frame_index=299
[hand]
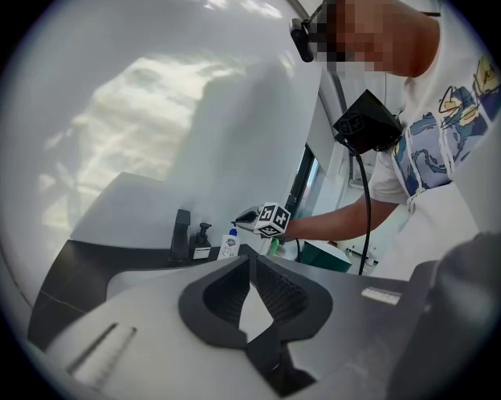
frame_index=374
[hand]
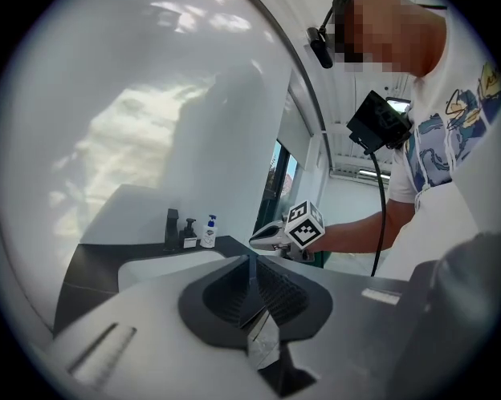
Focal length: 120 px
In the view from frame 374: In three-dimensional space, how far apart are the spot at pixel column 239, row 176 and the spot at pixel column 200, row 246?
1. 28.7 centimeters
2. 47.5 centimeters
2.
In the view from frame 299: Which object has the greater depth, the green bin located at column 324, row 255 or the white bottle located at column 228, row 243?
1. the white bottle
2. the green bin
2.
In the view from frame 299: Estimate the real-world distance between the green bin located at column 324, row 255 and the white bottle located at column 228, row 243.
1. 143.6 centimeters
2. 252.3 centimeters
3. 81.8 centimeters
1.
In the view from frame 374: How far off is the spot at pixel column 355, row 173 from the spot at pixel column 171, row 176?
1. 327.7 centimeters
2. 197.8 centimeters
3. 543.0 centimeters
3.
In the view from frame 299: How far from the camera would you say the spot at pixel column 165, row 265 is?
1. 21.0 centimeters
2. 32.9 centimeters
2.
